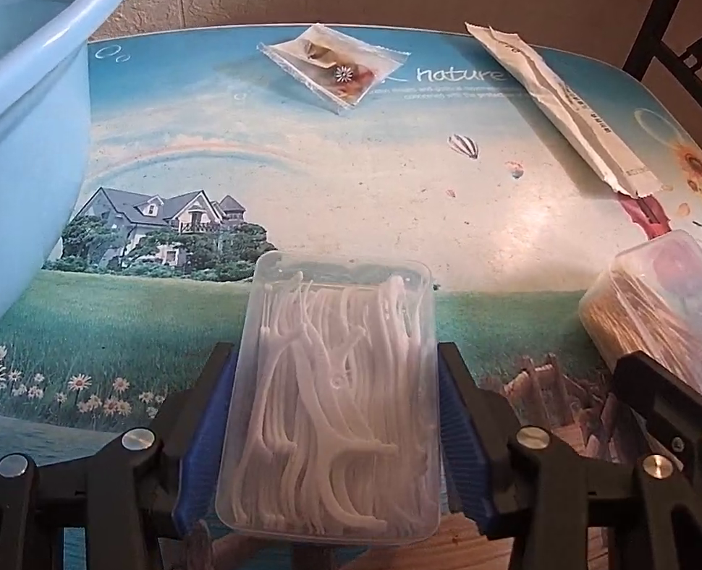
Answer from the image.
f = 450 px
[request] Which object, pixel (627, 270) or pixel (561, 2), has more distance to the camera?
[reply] Pixel (561, 2)
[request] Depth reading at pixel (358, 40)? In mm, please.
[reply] 251 millimeters
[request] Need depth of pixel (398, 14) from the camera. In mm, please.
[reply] 609 millimeters
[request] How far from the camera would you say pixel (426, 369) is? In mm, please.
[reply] 116 millimeters
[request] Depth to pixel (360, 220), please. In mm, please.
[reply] 180 millimeters
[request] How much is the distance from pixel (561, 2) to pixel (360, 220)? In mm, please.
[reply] 700 millimeters
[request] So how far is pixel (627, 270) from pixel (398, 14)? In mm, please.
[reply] 631 millimeters
